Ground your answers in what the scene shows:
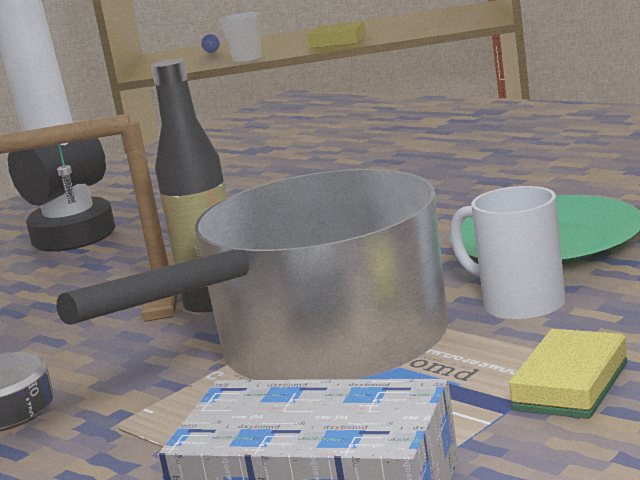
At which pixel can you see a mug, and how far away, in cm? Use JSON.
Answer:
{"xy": [514, 251], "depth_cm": 101.2}

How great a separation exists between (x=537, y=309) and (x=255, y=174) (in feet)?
2.05

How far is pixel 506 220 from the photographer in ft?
3.29

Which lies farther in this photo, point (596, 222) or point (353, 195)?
point (596, 222)

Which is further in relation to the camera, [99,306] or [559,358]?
[559,358]

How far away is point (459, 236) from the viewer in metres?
1.09

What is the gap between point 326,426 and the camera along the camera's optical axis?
771mm

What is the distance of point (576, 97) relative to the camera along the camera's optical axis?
3263mm

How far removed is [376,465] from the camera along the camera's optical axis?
0.73 metres

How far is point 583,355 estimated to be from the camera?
89.0 centimetres

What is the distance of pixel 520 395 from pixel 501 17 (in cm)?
171.6

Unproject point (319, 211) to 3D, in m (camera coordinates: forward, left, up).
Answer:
(1.123, 0.000, 0.026)

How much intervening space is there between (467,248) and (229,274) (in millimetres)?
310

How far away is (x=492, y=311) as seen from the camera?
1.05 meters

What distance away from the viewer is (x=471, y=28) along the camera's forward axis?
2418 millimetres

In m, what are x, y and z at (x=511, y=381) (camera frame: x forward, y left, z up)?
(0.872, -0.135, -0.100)

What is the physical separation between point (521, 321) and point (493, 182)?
1.285 ft

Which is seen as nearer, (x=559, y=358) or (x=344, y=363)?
(x=559, y=358)

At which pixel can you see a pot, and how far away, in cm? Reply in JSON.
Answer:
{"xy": [309, 289], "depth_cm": 93.9}
